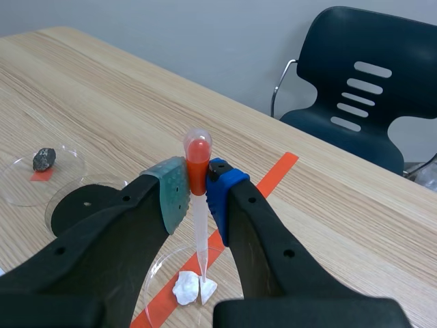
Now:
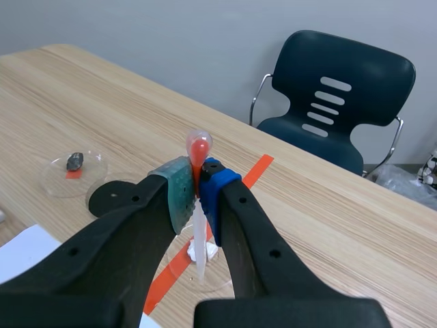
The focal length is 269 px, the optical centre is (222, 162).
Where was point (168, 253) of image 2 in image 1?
[148, 290]
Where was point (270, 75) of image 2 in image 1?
[295, 61]
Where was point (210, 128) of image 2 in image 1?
[220, 119]
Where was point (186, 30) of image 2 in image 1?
[200, 11]
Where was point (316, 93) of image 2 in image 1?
[348, 80]
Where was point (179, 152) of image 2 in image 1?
[177, 149]
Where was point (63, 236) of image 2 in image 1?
[10, 262]
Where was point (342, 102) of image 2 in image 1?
[379, 91]
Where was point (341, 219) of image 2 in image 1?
[391, 243]
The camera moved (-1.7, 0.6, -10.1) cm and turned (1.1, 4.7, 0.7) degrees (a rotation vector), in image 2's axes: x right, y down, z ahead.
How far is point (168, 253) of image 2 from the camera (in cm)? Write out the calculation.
Same point in image 1: (148, 290)
Lens distortion: small
Without the rotation = (148, 290) rotated by (-1.1, -4.7, -0.7) degrees = (124, 301)
Parallax in y = 301 − 253 = 48 px
Pixels from centre = 301 − 162 = 139 px
Depth = (focal length × move down − pixels from centre × move ahead) ÷ parallax = (269 × 0.6 − 139 × (-10.1)) ÷ 48 = (161.4 − (-1403.9)) ÷ 48 = 1565.3 ÷ 48 = 32.6 cm
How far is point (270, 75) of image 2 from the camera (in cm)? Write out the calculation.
Same point in image 1: (295, 61)
Lens distortion: small
Without the rotation = (295, 61) rotated by (-1.1, -4.7, -0.7) degrees = (270, 68)
Parallax in y = 68 − 75 = -7 px, too small to triangulate
Depth by eye ≈ 98.4 cm
